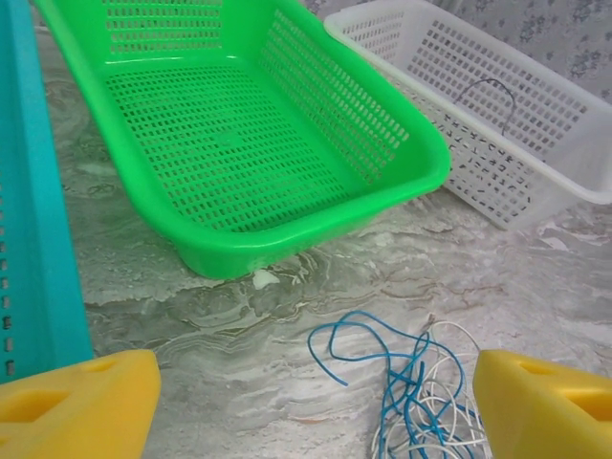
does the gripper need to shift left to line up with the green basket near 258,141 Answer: yes
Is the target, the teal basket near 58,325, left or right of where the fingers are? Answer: left
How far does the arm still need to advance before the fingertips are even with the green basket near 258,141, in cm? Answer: 34.0
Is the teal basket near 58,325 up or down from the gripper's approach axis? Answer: down
